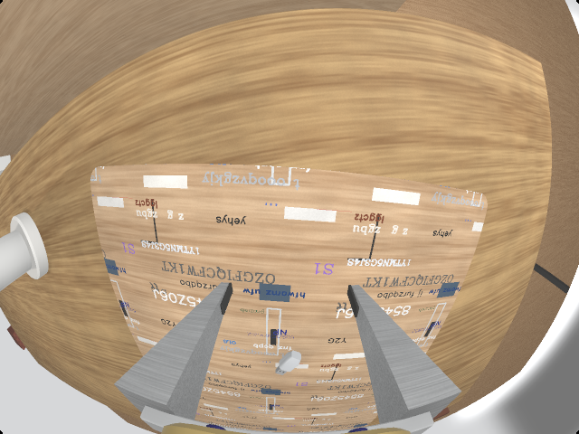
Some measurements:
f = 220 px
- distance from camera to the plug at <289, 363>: 16.8 centimeters
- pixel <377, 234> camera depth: 14.4 centimeters
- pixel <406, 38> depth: 10.2 centimeters
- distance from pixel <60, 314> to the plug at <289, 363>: 35.7 centimeters
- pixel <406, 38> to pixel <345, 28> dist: 4.4 centimeters
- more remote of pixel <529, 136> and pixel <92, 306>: pixel <92, 306>
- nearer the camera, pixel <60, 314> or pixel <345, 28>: pixel <345, 28>
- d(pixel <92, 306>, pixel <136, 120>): 21.8 centimeters
